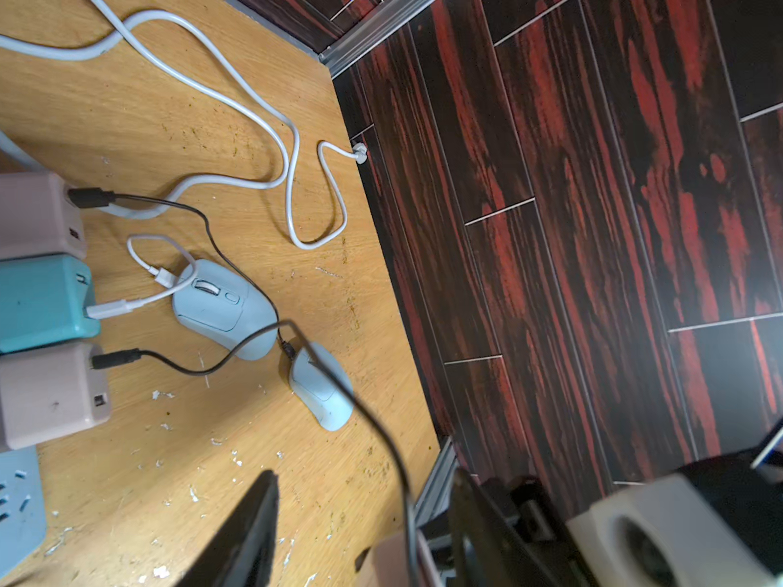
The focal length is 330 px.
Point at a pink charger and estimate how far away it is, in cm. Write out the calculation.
Position in the image: (38, 396)
Edge pixels: (27, 350), (46, 440)
Span in the image = sqrt((46 - 27)^2 + (440 - 350)^2) = 92 px
Real span: about 4.0 cm
Depth = focal length * real span / span in the image = 330 * 4.0 / 92 = 14.3 cm
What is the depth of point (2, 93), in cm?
21.2
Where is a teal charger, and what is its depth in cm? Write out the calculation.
Position in the image: (23, 305)
Edge pixels: (17, 259), (33, 348)
Span in the image = sqrt((33 - 17)^2 + (348 - 259)^2) = 90 px
Real span: about 4.1 cm
Depth = focal length * real span / span in the image = 330 * 4.1 / 90 = 15.0 cm
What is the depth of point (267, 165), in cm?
40.7
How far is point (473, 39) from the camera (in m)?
0.51
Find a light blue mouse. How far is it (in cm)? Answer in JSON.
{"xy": [222, 310], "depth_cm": 27.8}
